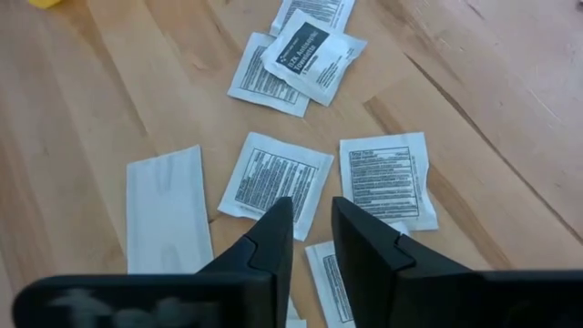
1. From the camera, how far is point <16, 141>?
221 millimetres from the camera.
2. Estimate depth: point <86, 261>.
185 millimetres from the camera.
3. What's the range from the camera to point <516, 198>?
Somewhere near 159 millimetres.
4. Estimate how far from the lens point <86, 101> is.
Roughly 221 millimetres.
